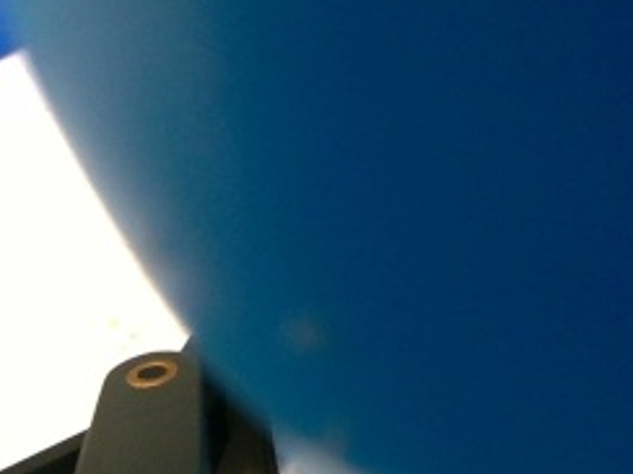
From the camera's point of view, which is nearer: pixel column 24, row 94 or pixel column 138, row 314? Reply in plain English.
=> Of pixel column 24, row 94 and pixel column 138, row 314, the camera is closer to pixel column 138, row 314.
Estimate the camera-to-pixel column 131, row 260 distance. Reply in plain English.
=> The distance from the camera to pixel column 131, row 260 is 25.7 centimeters.
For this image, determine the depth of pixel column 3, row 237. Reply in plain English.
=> Seen from the camera, pixel column 3, row 237 lies at a depth of 27.4 centimeters.
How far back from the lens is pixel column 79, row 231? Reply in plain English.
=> In this image, the depth of pixel column 79, row 231 is roughly 27.1 centimeters.
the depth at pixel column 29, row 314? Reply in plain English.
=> The distance from the camera to pixel column 29, row 314 is 24.7 centimeters.
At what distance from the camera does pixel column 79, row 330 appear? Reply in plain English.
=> The estimated depth of pixel column 79, row 330 from the camera is 23.9 centimeters.
